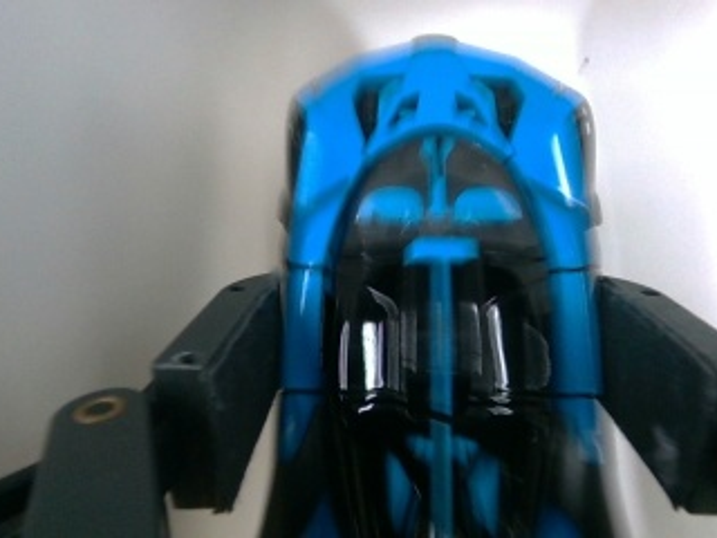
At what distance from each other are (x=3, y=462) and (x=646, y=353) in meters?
0.231

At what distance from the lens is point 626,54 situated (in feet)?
0.522

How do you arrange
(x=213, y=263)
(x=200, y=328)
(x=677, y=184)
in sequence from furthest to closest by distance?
(x=213, y=263)
(x=677, y=184)
(x=200, y=328)

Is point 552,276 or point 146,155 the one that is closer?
point 552,276

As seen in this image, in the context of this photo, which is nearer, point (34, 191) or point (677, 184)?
point (677, 184)

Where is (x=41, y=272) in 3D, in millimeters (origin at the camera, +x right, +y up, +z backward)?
(-124, -1, -197)

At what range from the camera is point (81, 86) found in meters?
0.195

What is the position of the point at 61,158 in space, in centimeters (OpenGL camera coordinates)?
(-11.6, 4.3, -19.6)

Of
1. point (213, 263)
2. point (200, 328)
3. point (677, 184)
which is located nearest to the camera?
point (200, 328)

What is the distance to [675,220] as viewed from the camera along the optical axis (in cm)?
15.5

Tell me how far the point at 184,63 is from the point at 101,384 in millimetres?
126

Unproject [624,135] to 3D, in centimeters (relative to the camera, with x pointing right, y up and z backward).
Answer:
(9.0, 4.5, -15.9)

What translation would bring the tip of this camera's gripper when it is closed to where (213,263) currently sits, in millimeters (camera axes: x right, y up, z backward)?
(-69, 9, -73)

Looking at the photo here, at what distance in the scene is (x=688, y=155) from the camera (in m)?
0.155

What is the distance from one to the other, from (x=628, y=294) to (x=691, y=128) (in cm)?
10.7

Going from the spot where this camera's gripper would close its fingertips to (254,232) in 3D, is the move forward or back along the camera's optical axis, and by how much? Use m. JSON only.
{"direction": "forward", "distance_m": 0.070}

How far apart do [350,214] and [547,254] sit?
1.45 inches

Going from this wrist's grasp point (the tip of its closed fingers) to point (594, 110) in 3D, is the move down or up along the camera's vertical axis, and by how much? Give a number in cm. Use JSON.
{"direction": "up", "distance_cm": 6.0}

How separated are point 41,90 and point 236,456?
189mm

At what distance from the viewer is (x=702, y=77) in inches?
6.08

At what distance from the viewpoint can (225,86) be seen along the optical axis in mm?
185

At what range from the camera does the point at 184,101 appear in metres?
0.187

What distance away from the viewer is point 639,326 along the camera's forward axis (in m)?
0.079

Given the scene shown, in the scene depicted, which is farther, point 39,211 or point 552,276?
point 39,211

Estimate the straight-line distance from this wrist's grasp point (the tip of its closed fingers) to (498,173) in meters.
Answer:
0.035

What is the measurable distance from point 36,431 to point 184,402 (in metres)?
0.168

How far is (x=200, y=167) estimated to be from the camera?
0.186 meters
